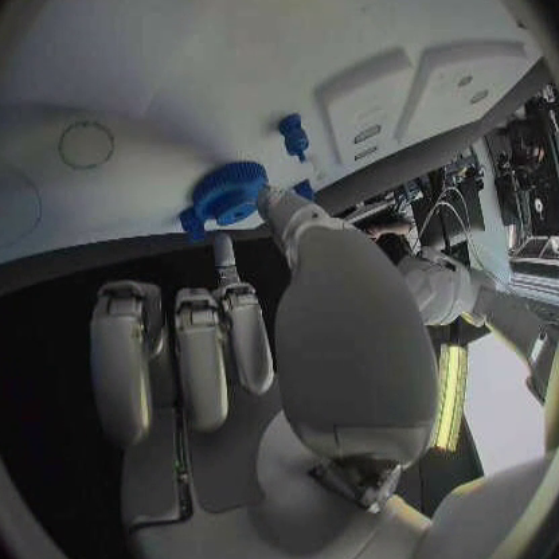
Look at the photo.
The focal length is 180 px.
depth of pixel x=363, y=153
6.0 in
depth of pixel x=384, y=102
3.2 in
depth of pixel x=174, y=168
3.3 in
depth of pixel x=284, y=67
2.1 in
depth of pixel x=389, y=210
53.4 in
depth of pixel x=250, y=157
4.3 in
